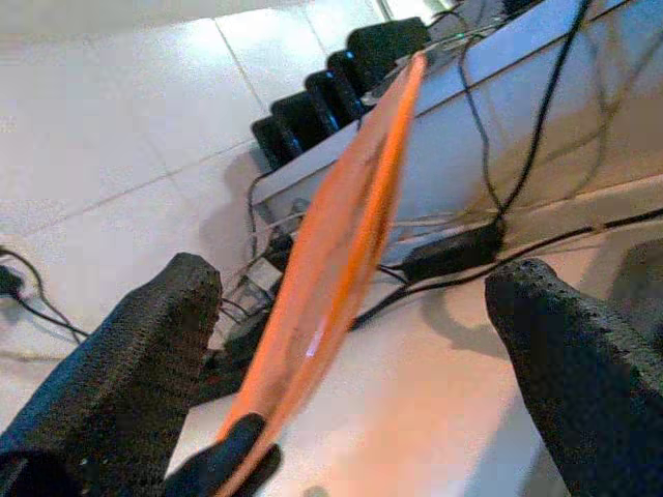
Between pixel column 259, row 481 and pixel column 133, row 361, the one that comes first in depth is pixel column 133, row 361.
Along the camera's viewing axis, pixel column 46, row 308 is 639 millimeters out.
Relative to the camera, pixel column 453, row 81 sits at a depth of 478 millimeters.
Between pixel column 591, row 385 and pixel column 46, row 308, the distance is 755 millimeters.
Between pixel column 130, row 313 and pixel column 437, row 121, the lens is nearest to pixel column 130, row 313.
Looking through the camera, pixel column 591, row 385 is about 67 millimeters away.
